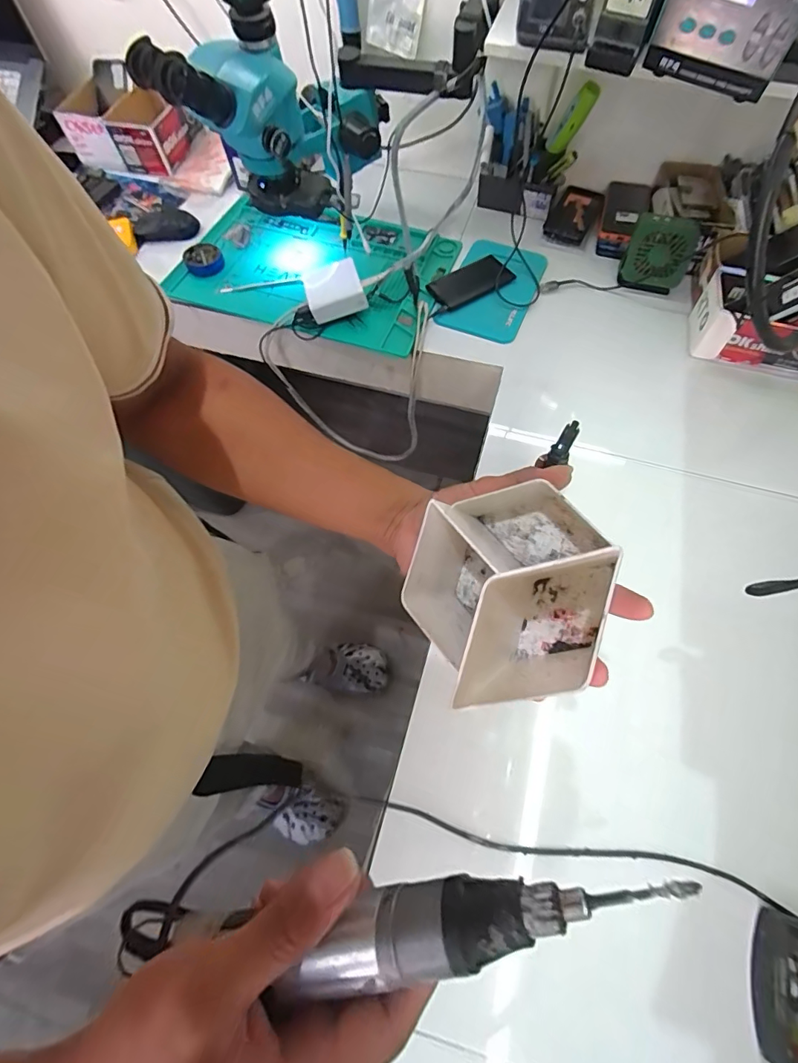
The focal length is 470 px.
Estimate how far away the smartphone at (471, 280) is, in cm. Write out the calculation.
Edge pixels: (434, 301), (506, 266)
Actual size parallel to the image plane: about 13.4 cm
Size in pixels = sqrt((506 - 434)^2 + (301 - 266)^2) = 80 px
Depth = focal length * actual size / size in pixels = 470 * 13.4 / 80 = 78.7 cm
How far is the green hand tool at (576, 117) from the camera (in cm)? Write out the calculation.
Edge pixels: (596, 82), (552, 154)
Actual size parallel to the image plane: about 13.9 cm
Size in pixels = sqrt((596 - 552)^2 + (154 - 82)^2) = 84 px
Depth = focal length * actual size / size in pixels = 470 * 13.9 / 84 = 77.8 cm
